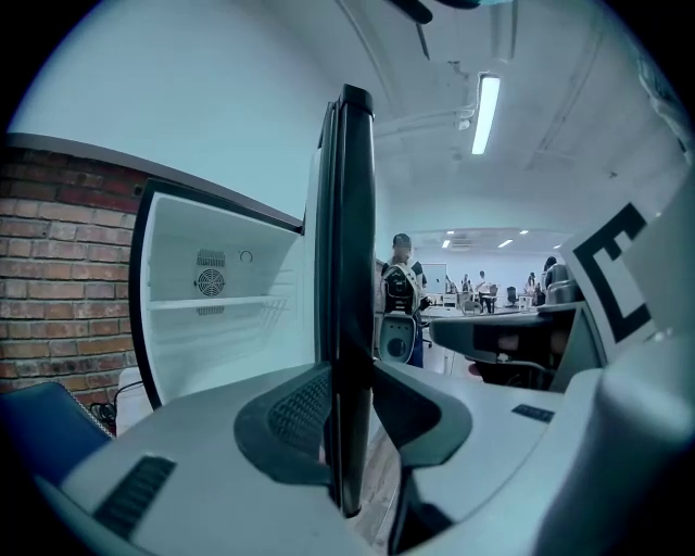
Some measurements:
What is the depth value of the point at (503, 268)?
Estimated at 354.8 centimeters.
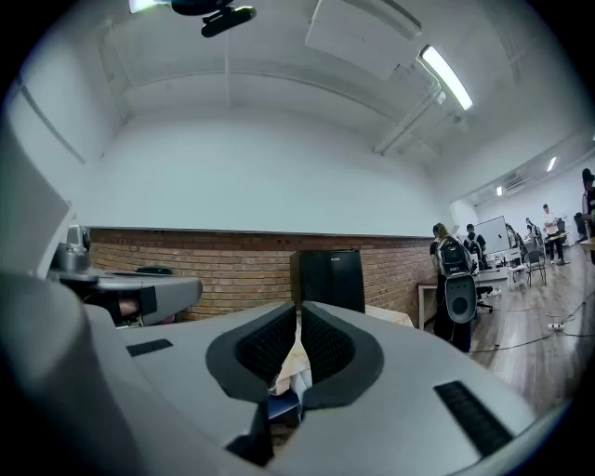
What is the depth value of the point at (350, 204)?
Estimated at 144.3 centimeters.
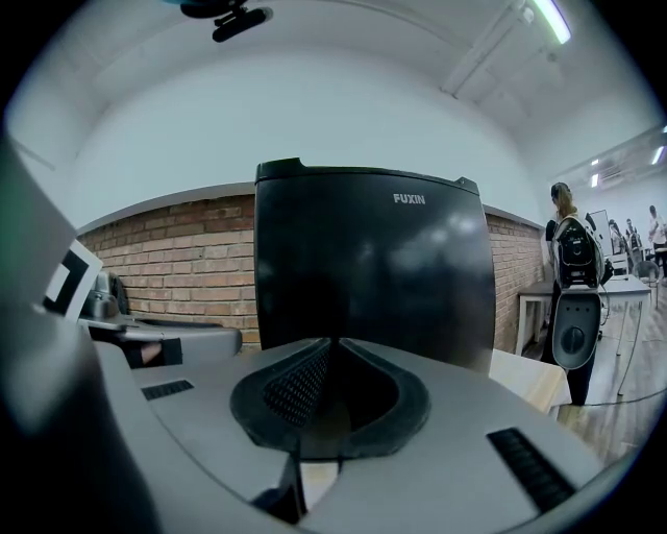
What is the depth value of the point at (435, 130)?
Estimated at 74.8 centimeters.
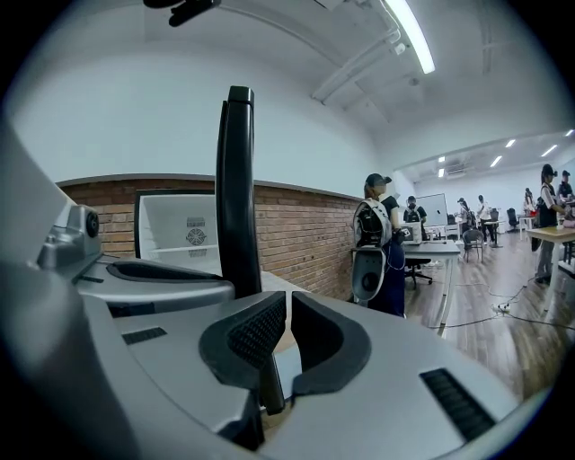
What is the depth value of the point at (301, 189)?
Estimated at 119.9 centimeters.
